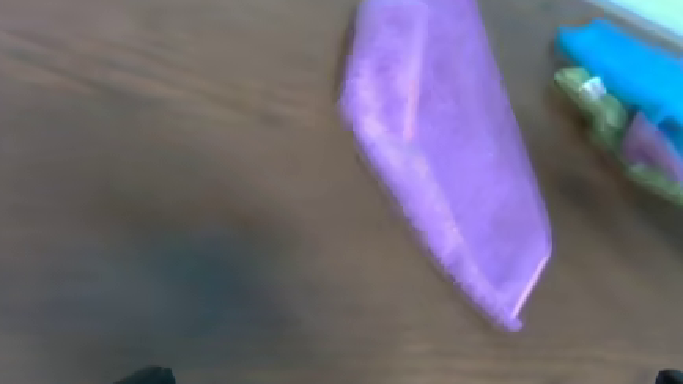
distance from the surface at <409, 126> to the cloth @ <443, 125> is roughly three centimetres
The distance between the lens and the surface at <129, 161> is twenty-nine centimetres.
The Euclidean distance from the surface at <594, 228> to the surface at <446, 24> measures twenty-three centimetres.
